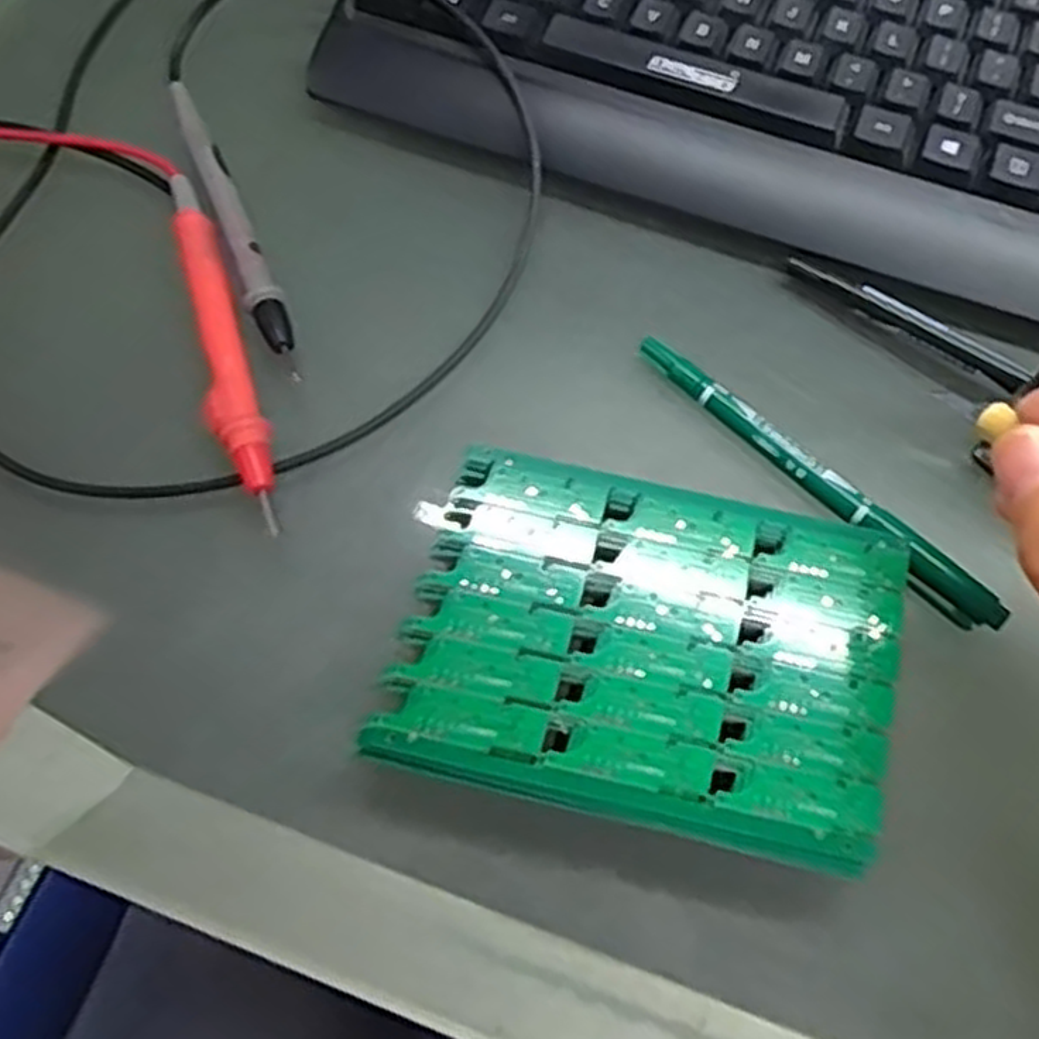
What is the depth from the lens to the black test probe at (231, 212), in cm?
33.7
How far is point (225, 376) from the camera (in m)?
0.303
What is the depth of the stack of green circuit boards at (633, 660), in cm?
27.2
